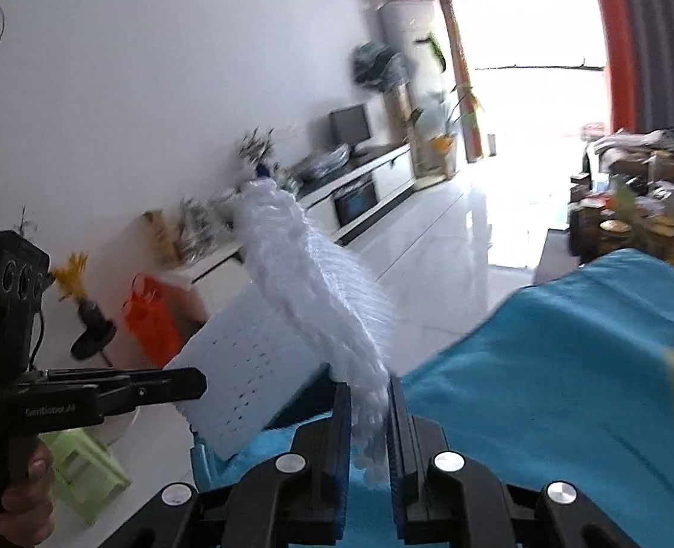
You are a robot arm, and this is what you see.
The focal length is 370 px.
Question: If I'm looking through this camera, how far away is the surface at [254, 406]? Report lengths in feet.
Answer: 0.7 feet or so.

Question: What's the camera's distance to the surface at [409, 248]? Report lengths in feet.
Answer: Around 6.9 feet.

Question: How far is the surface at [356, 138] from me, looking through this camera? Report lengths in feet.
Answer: 8.8 feet, roughly.

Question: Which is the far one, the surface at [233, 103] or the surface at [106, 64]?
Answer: That's the surface at [233, 103].

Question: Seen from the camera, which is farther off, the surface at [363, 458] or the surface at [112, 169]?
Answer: The surface at [112, 169] sits farther back.

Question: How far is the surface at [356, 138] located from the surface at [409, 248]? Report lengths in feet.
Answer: Roughly 3.7 feet in a straight line.

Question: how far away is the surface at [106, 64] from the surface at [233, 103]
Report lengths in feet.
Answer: It's about 2.6 feet.

